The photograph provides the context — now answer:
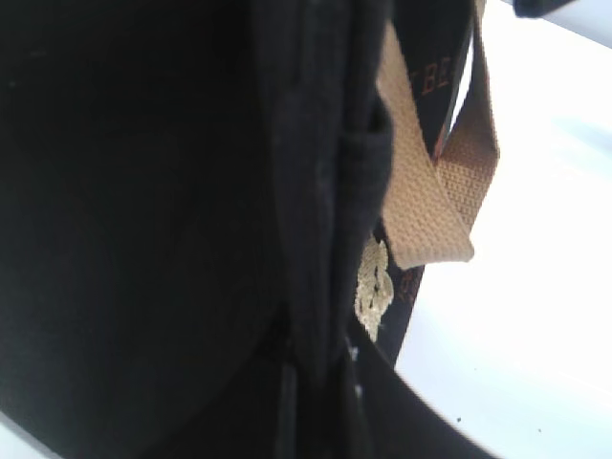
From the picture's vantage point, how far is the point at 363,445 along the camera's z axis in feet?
0.207

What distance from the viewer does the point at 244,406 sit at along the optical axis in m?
0.072

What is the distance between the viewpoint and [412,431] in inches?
2.65

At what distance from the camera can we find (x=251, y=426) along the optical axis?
6.8cm

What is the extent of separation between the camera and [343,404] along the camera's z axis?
74 millimetres

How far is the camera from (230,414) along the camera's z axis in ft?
0.229

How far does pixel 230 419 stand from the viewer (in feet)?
0.226

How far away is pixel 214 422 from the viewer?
6.8 centimetres

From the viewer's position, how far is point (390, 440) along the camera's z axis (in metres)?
0.065
